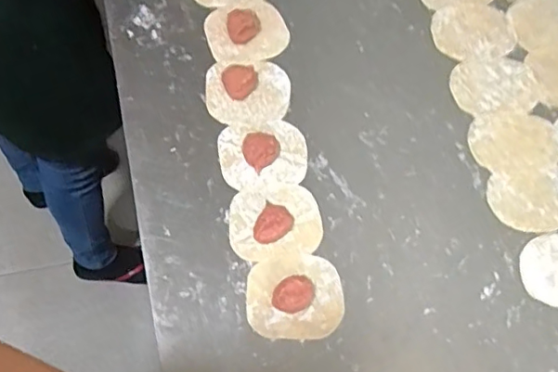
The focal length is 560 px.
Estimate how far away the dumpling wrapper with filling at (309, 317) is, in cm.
50.0
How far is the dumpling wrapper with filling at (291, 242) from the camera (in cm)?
52.3
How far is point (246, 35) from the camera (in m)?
0.592
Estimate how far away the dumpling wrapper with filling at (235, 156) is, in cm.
55.2
